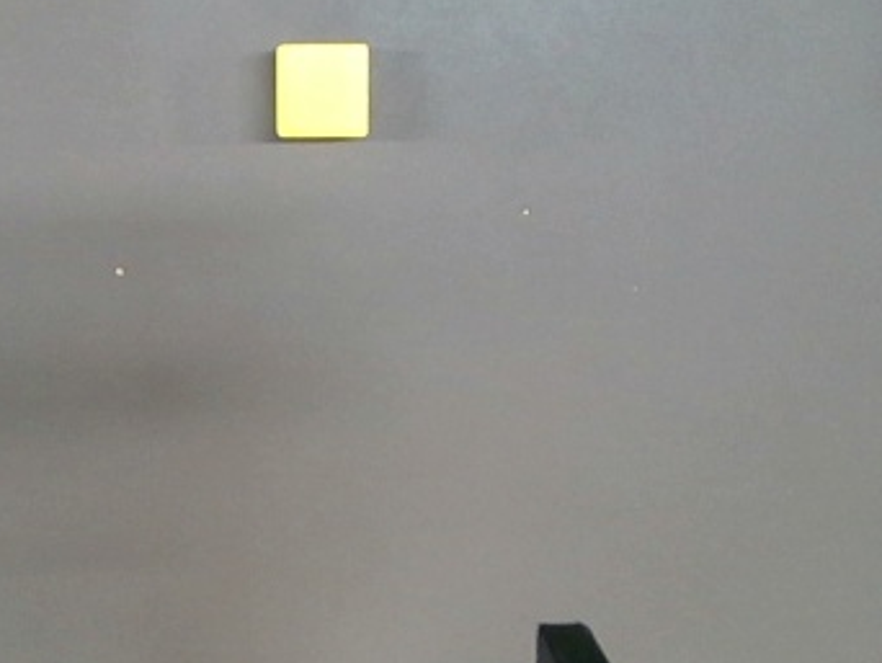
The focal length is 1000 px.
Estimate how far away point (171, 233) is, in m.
0.59
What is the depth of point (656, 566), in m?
0.63
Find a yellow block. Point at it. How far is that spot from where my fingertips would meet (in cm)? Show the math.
Where the fingertips would meet: at (244, 646), depth ≈ 16.4 cm
Yellow block: at (323, 78), depth ≈ 53.2 cm
Forward = object depth − fingertip depth = 53.2 − 16.4 = 36.8 cm
Right of the fingertips ≈ 1.8 cm
Down from the fingertips ≈ -16.8 cm
Distance = √(forward² + right² + down²) = √(36.8² + 1.8² + (-16.8)²) = 40.5 cm
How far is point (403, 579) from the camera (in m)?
0.64
